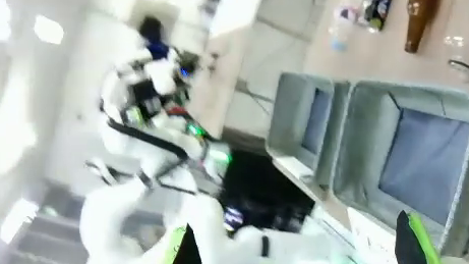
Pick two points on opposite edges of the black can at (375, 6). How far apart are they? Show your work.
Physical size ≈ 6.3 cm
Edge pixels: (362, 2), (389, 10)
Apparent size = √((389 − 362)² + (10 − 2)²) = 28 px
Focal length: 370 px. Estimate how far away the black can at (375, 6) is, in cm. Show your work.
Distance from the camera = focal length × physical size ÷ apparent size = 370 × 6.3 ÷ 28 = 83.2 cm
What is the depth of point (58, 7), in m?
3.695
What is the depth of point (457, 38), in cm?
58.4
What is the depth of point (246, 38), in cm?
191.5
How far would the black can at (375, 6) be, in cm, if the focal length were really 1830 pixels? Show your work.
Distance from the camera = focal length × physical size ÷ apparent size = 1830 × 6.3 ÷ 28 = 411.8 cm
